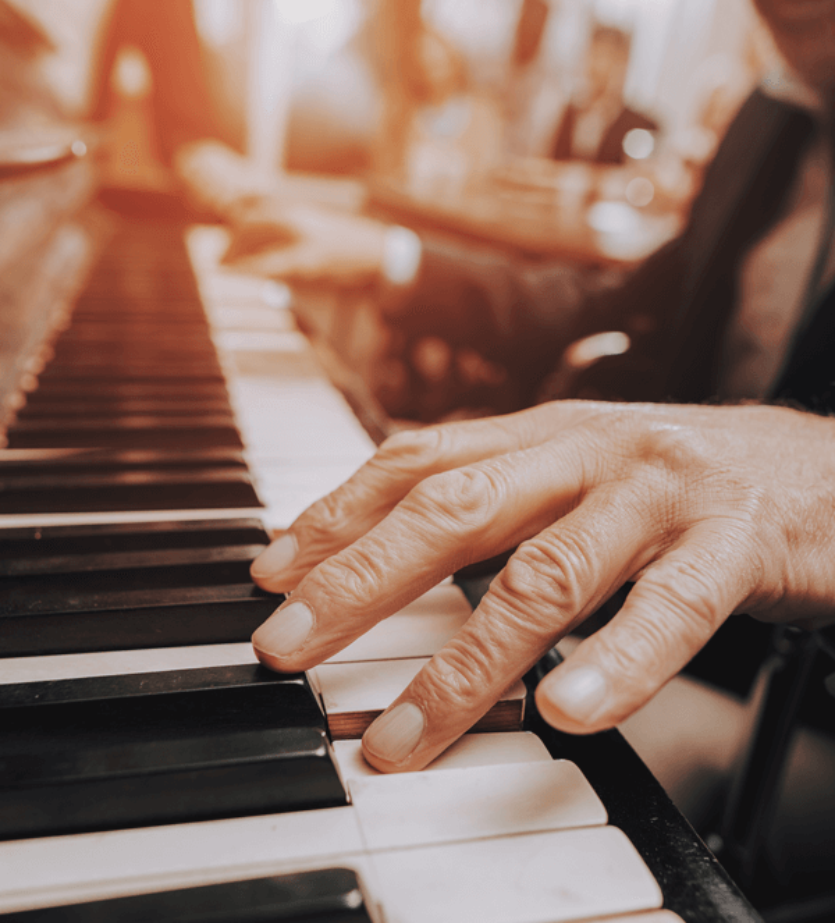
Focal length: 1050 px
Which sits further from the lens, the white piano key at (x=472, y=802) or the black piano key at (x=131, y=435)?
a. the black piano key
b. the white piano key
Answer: a.
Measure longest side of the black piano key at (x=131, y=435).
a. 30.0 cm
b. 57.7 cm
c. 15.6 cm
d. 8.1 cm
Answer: d.
